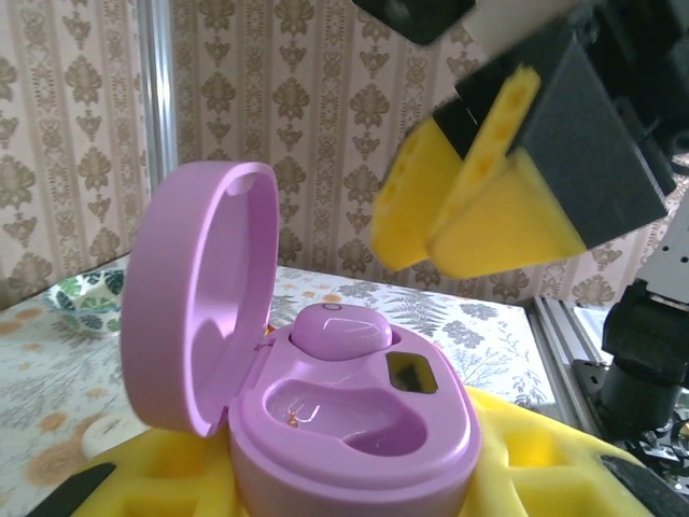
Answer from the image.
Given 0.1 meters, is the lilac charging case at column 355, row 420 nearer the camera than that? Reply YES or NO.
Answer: YES
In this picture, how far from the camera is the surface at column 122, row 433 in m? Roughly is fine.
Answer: ~0.35 meters
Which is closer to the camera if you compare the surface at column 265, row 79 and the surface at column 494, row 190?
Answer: The surface at column 494, row 190
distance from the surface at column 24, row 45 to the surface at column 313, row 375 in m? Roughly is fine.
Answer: ~0.70 meters
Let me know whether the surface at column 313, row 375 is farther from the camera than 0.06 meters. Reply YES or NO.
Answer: YES
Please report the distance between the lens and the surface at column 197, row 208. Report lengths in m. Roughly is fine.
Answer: ~0.05 meters
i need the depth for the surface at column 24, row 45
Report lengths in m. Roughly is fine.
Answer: ~0.54 meters
